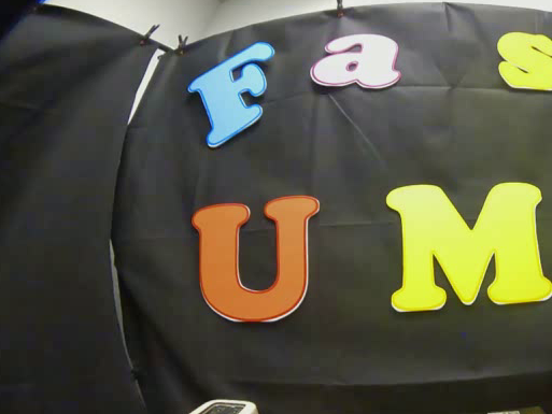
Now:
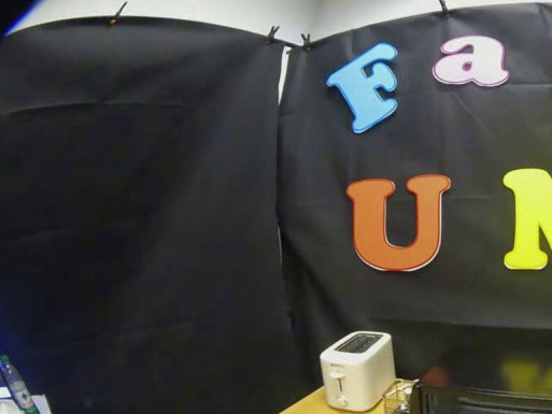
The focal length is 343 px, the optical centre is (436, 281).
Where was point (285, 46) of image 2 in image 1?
[158, 49]
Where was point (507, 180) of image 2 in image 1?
[391, 199]
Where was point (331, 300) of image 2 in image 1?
[181, 360]
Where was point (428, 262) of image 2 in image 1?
[295, 309]
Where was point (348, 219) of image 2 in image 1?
[193, 256]
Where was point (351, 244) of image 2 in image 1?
[198, 288]
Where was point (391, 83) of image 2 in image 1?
[259, 86]
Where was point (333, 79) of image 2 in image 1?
[196, 83]
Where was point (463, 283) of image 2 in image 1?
[341, 333]
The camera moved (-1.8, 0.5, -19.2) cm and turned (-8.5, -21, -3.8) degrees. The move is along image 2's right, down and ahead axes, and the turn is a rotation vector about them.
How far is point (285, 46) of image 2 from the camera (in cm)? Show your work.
Same point in image 1: (158, 49)
Lens distortion: too large to triangulate
Depth ≈ 86.7 cm
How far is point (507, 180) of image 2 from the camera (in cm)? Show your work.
Same point in image 1: (391, 199)
Lens distortion: too large to triangulate
Depth ≈ 78.8 cm
